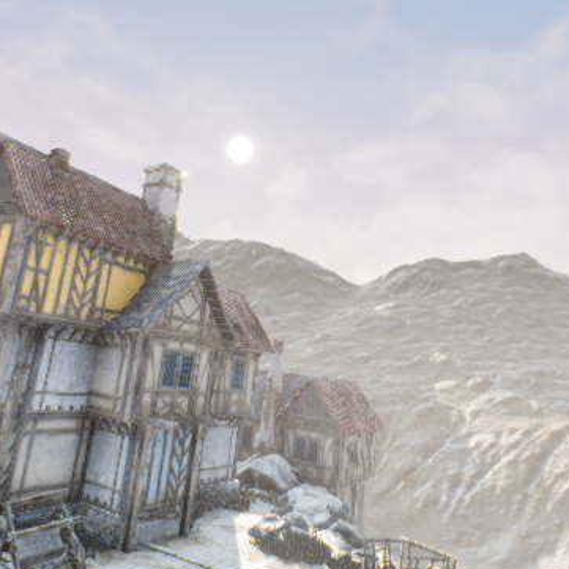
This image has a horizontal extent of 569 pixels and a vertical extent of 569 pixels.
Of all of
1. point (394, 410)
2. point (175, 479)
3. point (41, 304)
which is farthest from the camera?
point (394, 410)

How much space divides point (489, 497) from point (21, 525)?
47027 millimetres

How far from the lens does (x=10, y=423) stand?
16.3m

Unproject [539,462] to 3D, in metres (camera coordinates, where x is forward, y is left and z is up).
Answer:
(56.61, -27.27, -18.82)

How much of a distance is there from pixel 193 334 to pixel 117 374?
321 cm

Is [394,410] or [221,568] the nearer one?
[221,568]

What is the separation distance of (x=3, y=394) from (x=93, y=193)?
7.90 meters

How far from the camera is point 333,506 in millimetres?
24642

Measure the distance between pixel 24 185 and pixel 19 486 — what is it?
9.63 metres

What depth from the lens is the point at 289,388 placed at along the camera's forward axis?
34915mm

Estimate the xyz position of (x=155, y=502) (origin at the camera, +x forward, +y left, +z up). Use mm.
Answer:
(18648, 4623, -7645)

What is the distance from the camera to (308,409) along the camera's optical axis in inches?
1249

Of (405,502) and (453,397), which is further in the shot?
(453,397)

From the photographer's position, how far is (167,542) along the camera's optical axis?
1837 cm

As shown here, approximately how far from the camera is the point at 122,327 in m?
17.8

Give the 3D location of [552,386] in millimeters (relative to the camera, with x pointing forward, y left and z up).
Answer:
(76732, -39325, -14761)

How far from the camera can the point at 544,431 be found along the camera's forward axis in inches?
2443

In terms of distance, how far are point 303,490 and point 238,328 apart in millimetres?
9148

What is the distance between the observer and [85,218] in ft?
58.9

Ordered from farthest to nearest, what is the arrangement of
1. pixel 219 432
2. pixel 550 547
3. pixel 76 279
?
pixel 550 547, pixel 219 432, pixel 76 279

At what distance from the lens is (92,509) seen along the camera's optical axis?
17950mm

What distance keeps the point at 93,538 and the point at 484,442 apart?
5392 cm

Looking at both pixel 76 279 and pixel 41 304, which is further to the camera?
pixel 76 279
